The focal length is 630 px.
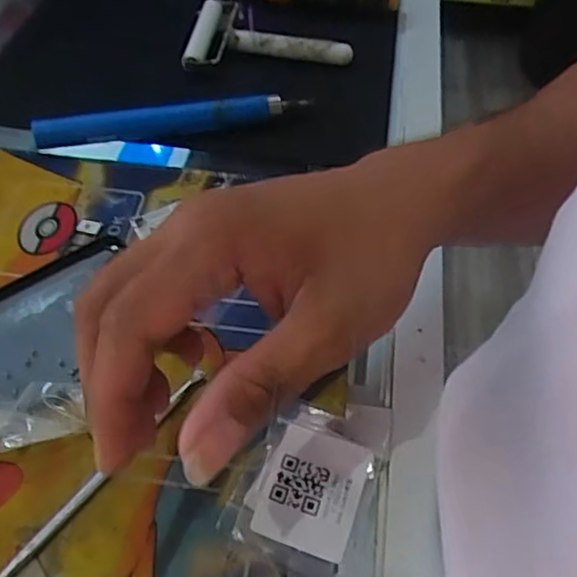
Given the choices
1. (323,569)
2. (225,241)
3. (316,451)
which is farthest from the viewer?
(316,451)

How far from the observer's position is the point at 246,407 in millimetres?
194

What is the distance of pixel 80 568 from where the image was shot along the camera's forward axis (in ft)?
0.820

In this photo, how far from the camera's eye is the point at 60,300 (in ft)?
1.075

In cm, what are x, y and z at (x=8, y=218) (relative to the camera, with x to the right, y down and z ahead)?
(-16.2, -4.0, 36.1)

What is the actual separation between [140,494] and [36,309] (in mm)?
116

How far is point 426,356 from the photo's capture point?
31.7 cm

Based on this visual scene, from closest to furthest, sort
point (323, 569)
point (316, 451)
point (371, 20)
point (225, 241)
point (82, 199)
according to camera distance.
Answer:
point (225, 241) < point (323, 569) < point (316, 451) < point (82, 199) < point (371, 20)

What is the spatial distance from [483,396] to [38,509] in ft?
0.619

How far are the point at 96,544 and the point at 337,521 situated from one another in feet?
0.324

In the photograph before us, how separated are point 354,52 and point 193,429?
369 mm

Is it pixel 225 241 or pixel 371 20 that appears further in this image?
pixel 371 20

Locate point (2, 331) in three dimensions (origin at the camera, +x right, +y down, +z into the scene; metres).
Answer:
(-0.143, 0.022, 0.312)

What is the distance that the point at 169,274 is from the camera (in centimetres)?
20.0

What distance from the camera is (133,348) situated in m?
0.198

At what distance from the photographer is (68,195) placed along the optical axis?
37.6 cm

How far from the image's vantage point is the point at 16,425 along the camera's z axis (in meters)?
0.274

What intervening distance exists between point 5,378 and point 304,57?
309mm

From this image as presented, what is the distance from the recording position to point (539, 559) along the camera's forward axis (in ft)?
0.610

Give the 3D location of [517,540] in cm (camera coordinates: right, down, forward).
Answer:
(7.2, 8.0, 19.8)

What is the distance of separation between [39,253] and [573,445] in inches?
11.25

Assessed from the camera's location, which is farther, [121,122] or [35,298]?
[121,122]

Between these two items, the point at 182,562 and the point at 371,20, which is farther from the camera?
the point at 371,20
